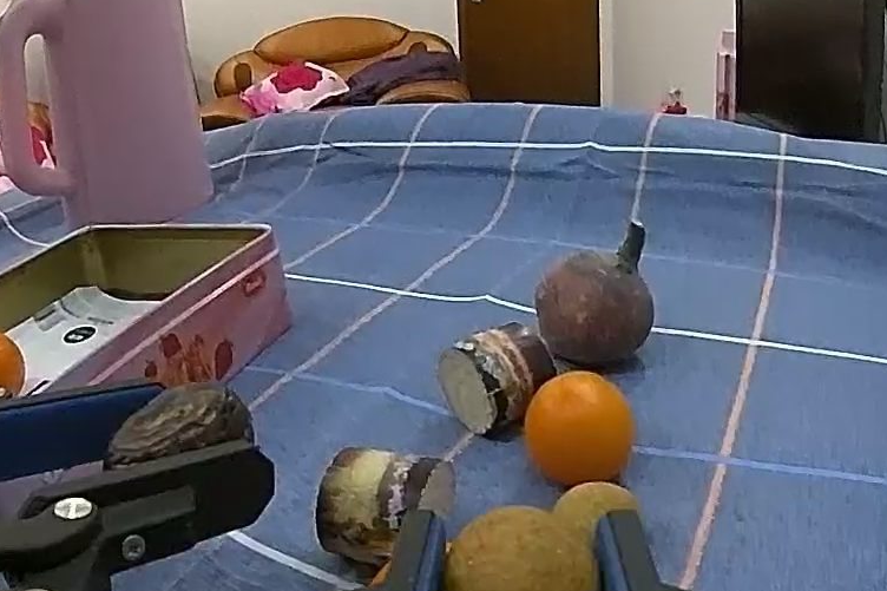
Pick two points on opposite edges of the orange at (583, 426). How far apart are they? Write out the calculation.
Real size ~ 3.4 cm
Edges: (525, 436), (633, 419)
Size in pixels = sqrt((633 - 525)**2 + (436 - 419)**2) = 109 px
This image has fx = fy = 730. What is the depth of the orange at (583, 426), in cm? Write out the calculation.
Depth = focal length * real size / size in pixels = 730 * 3.4 / 109 = 22.8 cm
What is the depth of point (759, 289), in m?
0.361
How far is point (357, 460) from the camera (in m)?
0.195
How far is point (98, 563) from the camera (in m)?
0.102
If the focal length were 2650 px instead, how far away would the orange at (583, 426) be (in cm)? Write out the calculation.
Depth = focal length * real size / size in pixels = 2650 * 3.4 / 109 = 82.7 cm
